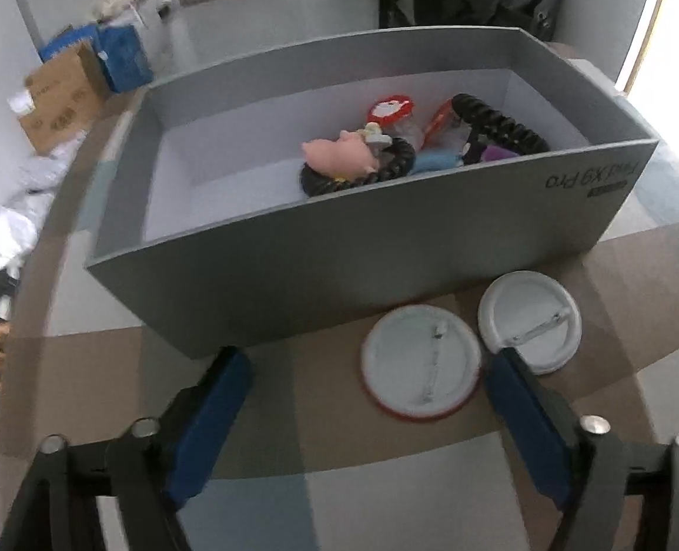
From the lens, the grey box located at [368, 264] is about 10 cm away.
From the look of it, the bench located at [416, 517] is 9 cm from the camera.
In this photo, of the spot at [99, 45] and the red-rimmed badge located at [421, 359], the one closer to the camera is the red-rimmed badge located at [421, 359].
In the comparison between the spot at [160, 309] and the spot at [127, 335], the closer to the camera is the spot at [160, 309].
The camera sees the spot at [601, 283] at a depth of 13 cm.
